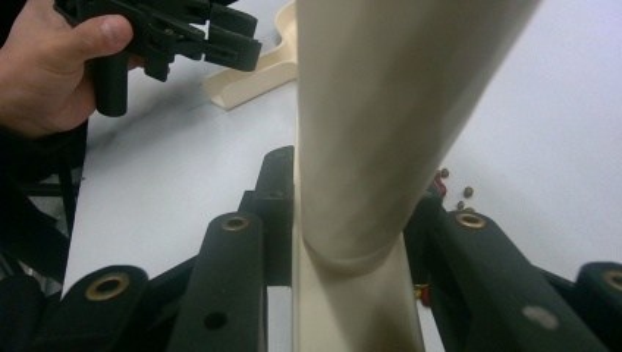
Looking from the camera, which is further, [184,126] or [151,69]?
[184,126]

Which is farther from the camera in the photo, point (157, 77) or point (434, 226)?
point (157, 77)

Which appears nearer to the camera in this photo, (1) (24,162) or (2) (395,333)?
(2) (395,333)

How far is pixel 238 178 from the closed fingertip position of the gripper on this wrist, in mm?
126

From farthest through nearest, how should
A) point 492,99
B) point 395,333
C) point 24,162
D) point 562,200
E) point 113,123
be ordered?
1. point 113,123
2. point 24,162
3. point 492,99
4. point 562,200
5. point 395,333

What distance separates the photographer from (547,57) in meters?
0.209

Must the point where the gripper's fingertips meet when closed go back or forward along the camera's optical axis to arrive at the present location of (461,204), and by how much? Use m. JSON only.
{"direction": "forward", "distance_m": 0.052}

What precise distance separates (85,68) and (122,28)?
3.17 inches

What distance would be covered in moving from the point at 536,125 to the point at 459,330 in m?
0.164

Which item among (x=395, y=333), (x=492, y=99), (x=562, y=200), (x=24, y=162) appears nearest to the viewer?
(x=395, y=333)

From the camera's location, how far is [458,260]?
0.065m

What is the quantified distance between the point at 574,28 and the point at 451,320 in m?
0.250

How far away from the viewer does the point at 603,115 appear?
0.174 m

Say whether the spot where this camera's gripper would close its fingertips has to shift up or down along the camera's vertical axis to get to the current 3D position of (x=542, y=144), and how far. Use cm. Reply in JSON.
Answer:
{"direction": "up", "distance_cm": 2.4}

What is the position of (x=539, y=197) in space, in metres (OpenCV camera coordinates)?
(0.114, 0.011, 0.157)

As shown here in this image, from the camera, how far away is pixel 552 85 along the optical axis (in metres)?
0.195

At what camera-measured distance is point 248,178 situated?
0.220 meters

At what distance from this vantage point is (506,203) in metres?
0.160

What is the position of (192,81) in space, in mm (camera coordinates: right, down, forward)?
(-119, -95, 321)

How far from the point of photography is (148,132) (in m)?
0.289

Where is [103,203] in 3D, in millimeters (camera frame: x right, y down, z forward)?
(-163, 22, 249)

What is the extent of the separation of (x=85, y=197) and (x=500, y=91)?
321 millimetres

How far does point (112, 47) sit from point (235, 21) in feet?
0.347

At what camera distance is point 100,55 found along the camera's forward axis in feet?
0.681

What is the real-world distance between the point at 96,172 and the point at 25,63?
3.78 inches

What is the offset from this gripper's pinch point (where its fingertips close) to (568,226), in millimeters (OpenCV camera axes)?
(110, 17, 33)

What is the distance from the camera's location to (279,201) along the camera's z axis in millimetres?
81
